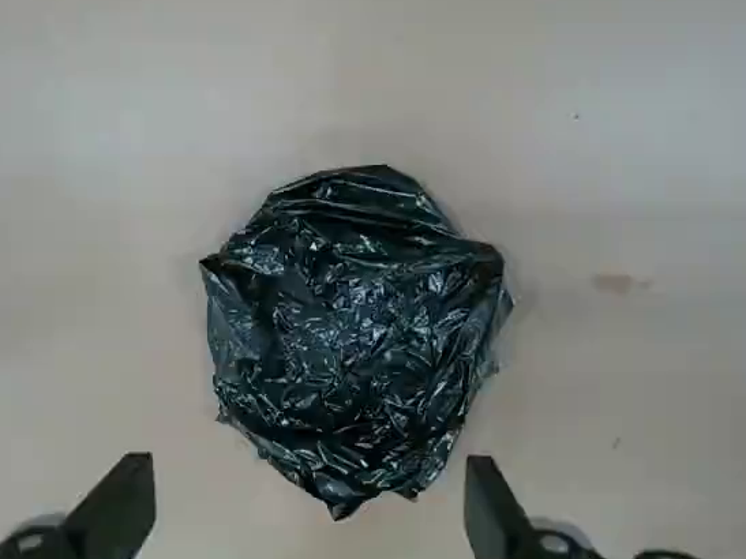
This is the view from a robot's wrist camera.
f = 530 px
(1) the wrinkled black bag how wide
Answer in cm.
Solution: 32.3
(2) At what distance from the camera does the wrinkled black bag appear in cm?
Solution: 60.6
